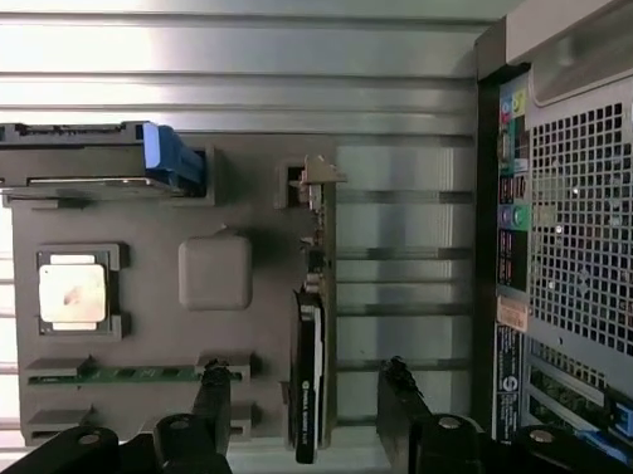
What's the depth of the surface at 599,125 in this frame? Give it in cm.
Around 23.9 cm
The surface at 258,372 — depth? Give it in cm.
Around 34.3 cm
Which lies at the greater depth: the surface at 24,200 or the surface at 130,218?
The surface at 130,218
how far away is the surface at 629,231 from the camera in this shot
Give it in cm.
Around 21.9 cm
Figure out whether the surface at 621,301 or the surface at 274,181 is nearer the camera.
The surface at 621,301
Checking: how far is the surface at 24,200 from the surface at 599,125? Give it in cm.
Around 31.0 cm
